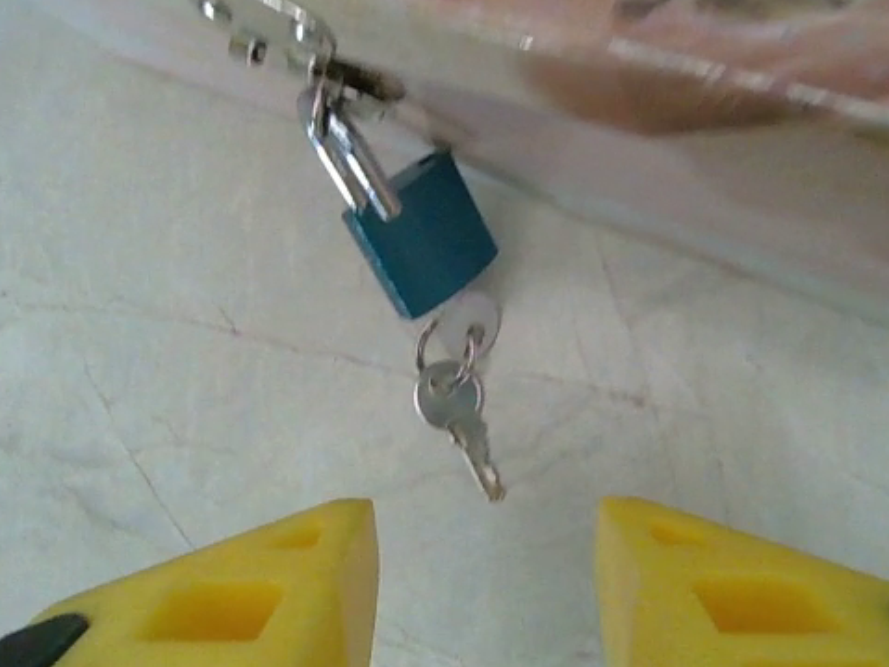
If y coordinates were measured upward from the bottom edge of the photo, which of the key near <453, 407> or the padlock near <424, 244> would have the larger y? Answer: the padlock
Is the fairy-print tin near <722, 54> closer to the image's right edge than to its left edge? Answer: yes
One statement says the fairy-print tin near <722, 54> is right of the image centre; another says it is left. Which should be accepted, the first or the second? Answer: the first
